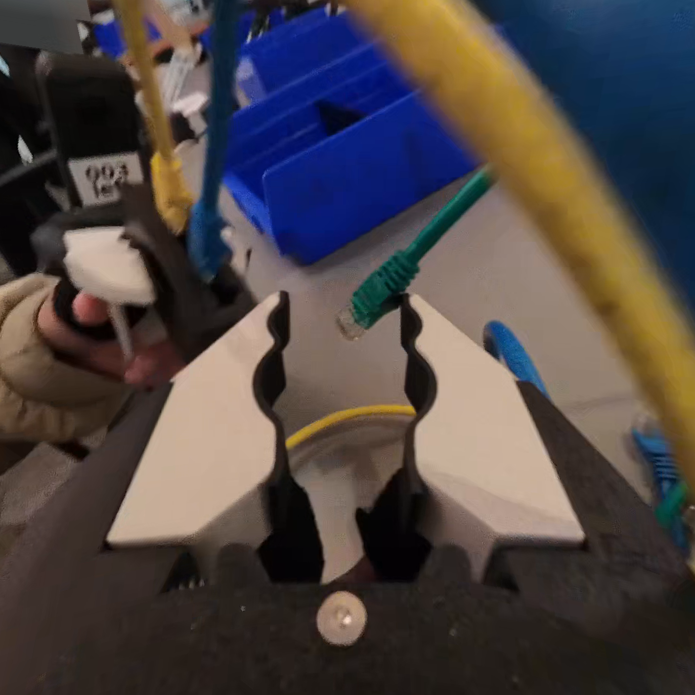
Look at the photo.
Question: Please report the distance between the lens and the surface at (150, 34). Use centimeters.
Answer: 159.5 cm

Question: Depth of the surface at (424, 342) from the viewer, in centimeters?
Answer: 10.6 cm

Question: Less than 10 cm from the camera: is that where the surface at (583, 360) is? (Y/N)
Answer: N

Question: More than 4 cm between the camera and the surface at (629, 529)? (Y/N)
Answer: Y

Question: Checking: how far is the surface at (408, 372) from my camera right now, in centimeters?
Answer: 10.8 cm

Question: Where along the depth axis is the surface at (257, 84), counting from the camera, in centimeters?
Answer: 84.3 cm

